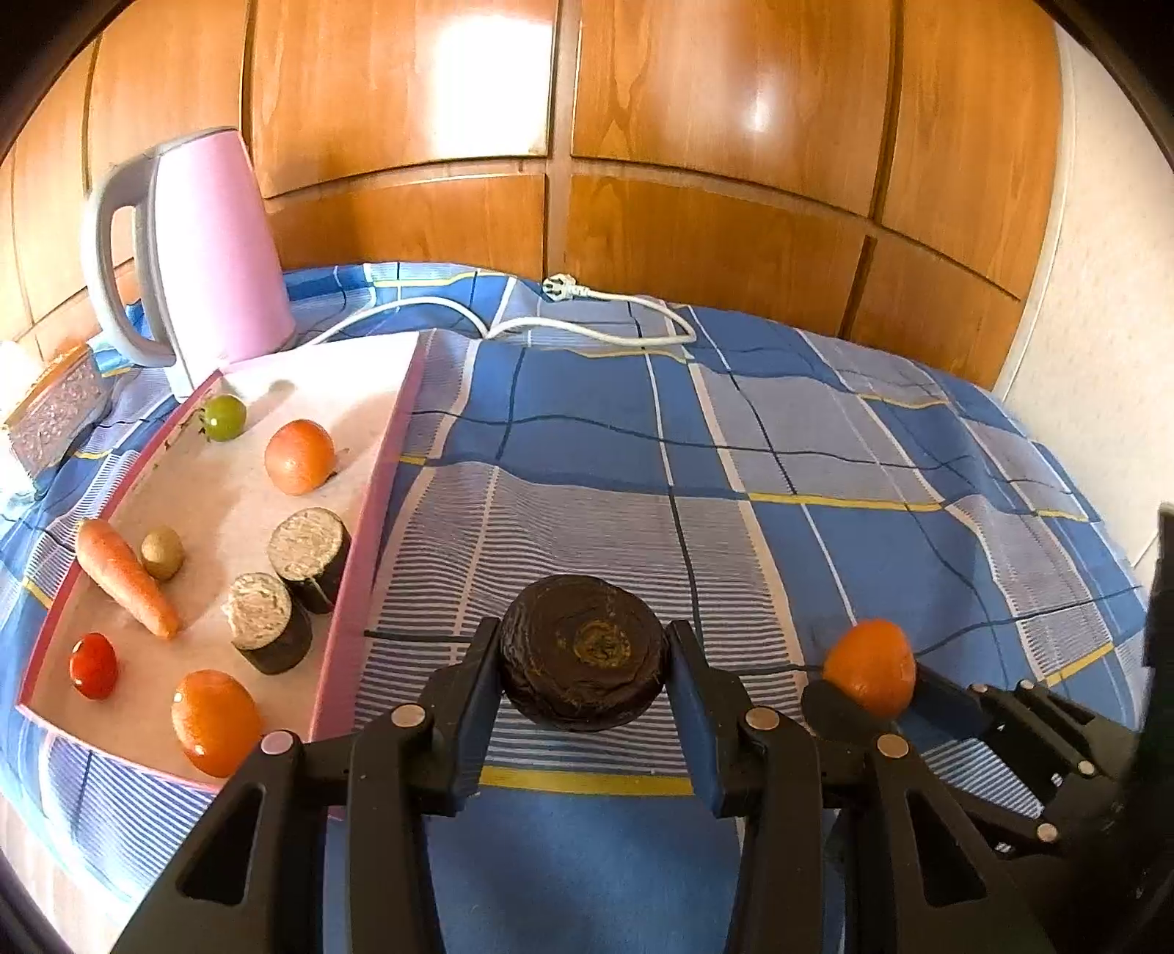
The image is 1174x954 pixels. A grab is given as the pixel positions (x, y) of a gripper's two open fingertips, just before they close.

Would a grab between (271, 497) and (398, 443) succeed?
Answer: No

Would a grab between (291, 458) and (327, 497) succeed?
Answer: Yes

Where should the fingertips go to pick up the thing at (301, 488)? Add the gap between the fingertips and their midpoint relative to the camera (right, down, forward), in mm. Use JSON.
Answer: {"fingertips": [[244, 505], [366, 447]], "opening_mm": 75, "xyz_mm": [-143, -19, 201]}

